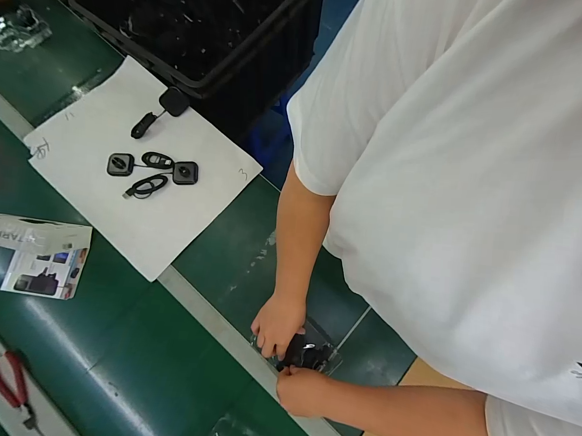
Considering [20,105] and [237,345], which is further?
[20,105]

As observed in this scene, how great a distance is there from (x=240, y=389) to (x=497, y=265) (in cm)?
63.3

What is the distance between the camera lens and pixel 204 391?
0.61 meters

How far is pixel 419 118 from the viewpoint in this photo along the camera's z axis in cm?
17.8

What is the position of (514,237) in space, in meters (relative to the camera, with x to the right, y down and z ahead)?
(0.140, 0.012, 0.168)

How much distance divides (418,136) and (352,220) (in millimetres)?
105

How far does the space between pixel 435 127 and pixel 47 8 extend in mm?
1119

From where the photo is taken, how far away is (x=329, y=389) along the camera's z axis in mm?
420

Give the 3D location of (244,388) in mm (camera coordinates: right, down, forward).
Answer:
(-110, 401, 630)

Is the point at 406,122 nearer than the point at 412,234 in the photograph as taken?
Yes

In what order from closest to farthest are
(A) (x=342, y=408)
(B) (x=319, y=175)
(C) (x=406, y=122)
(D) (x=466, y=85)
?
1. (D) (x=466, y=85)
2. (C) (x=406, y=122)
3. (B) (x=319, y=175)
4. (A) (x=342, y=408)

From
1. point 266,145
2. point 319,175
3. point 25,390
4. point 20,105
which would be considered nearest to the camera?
point 319,175

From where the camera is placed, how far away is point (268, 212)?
0.66 m

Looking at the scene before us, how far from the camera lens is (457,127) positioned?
164 mm

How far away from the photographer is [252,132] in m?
1.32

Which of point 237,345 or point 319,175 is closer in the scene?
point 319,175

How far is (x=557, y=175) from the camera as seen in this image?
0.15m

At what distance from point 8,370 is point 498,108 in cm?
88.1

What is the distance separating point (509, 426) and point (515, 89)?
330 millimetres

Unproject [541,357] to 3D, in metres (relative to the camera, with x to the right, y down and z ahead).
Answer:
(0.177, 0.098, 0.189)

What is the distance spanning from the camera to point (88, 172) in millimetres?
654

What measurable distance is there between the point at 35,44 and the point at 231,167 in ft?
2.10

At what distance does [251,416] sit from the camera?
22.59 inches
